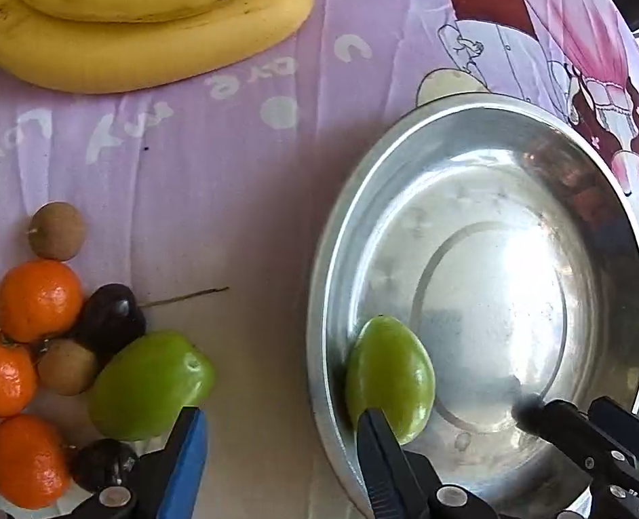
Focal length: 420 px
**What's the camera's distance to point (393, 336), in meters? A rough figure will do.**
roughly 0.16 meters

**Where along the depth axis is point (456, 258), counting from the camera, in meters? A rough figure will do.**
roughly 0.21 meters

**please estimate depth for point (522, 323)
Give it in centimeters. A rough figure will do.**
roughly 21 centimeters

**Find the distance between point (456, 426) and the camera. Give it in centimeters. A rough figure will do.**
roughly 19 centimeters

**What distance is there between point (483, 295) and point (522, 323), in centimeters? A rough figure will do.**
roughly 3 centimeters

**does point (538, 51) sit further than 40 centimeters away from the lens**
no

